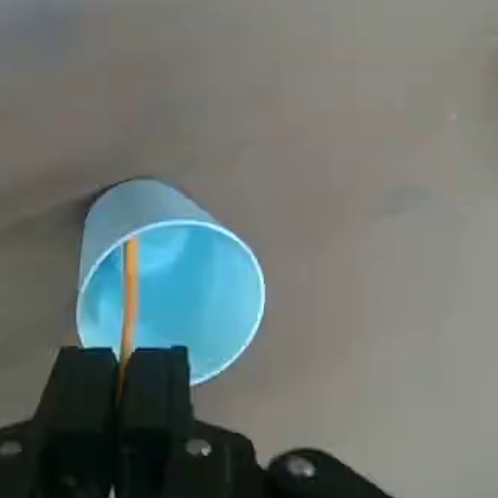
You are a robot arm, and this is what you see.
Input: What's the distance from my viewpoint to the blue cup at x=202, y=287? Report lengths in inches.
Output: It's about 11.4 inches away.
